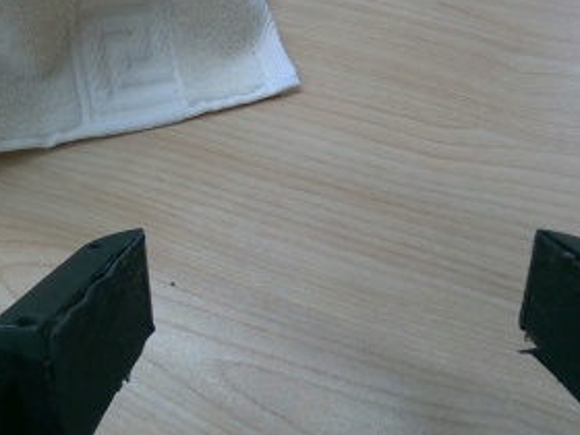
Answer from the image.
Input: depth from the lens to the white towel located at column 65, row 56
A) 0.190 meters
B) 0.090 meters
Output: A)
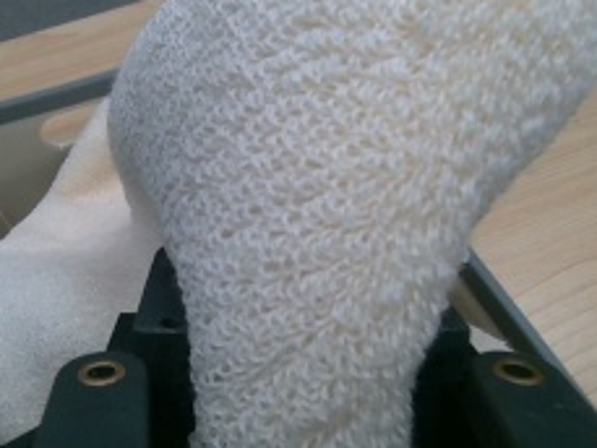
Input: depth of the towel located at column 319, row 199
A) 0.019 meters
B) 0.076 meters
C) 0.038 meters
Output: B)
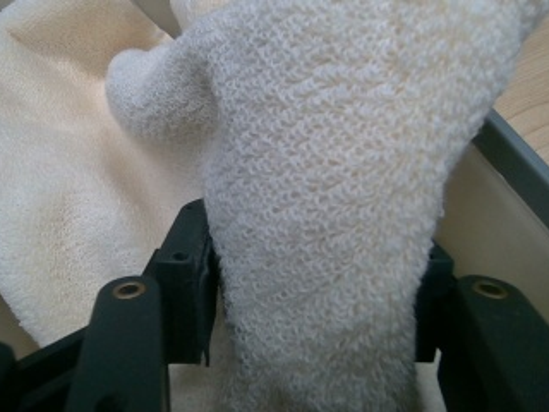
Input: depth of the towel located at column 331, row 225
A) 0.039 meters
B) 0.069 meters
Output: B)
